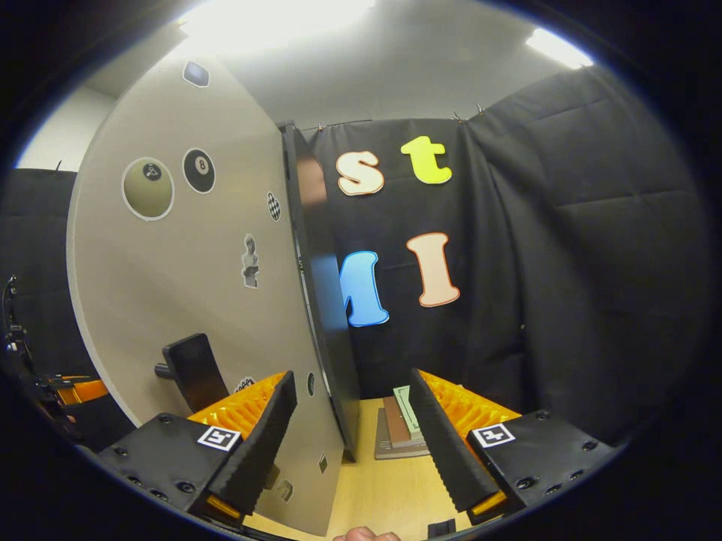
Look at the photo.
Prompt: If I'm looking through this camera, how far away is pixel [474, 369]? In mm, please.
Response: 865

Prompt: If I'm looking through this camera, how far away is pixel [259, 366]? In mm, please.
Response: 221

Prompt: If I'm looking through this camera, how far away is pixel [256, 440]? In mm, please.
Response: 65

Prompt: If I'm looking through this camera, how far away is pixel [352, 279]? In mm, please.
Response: 858

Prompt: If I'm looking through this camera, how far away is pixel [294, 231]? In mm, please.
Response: 387

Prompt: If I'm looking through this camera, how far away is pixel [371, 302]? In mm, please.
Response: 863

